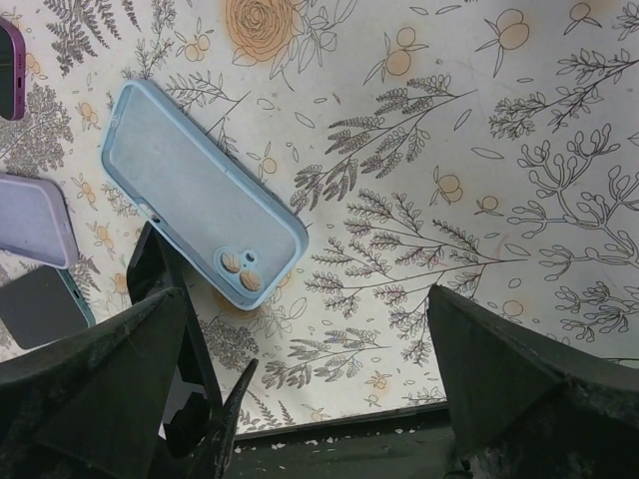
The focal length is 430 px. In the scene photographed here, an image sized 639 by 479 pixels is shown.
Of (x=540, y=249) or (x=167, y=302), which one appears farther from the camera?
(x=540, y=249)

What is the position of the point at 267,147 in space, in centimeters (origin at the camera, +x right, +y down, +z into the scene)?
(-2.9, -5.2, 24.2)

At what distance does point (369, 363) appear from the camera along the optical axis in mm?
265

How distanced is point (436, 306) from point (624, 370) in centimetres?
6.4

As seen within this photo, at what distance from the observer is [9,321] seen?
0.44 meters

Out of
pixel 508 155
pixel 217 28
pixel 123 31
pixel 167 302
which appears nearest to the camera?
pixel 167 302

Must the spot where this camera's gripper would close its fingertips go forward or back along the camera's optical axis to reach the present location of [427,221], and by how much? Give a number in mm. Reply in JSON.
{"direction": "forward", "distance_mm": 68}

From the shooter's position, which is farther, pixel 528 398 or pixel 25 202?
pixel 25 202

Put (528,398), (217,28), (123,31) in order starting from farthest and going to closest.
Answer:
1. (123,31)
2. (217,28)
3. (528,398)

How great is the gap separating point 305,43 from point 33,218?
0.964 ft

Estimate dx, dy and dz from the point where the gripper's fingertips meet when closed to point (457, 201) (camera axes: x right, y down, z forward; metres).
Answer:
(0.071, -0.038, 0.058)

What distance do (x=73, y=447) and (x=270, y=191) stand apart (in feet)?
0.61

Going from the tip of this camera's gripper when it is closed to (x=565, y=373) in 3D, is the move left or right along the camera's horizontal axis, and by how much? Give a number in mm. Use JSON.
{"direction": "right", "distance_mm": 48}

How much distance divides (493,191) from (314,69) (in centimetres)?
10.4

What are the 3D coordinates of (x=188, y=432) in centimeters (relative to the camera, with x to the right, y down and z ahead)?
(-8.0, 11.7, 25.7)

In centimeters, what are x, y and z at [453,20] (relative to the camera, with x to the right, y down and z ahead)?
(5.6, -9.1, 18.1)

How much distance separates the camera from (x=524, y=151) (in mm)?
187

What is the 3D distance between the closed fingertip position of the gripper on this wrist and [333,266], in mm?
103

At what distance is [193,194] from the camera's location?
0.28 m

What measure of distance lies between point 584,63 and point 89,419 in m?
0.20

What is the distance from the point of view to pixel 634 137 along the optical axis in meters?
0.17

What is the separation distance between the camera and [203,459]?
0.746ft

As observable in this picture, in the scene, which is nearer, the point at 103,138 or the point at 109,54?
the point at 109,54

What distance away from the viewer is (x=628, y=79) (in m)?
0.16

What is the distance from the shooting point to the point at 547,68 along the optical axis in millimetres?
173

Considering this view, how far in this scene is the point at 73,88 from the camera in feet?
0.96

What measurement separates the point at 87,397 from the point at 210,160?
0.20m
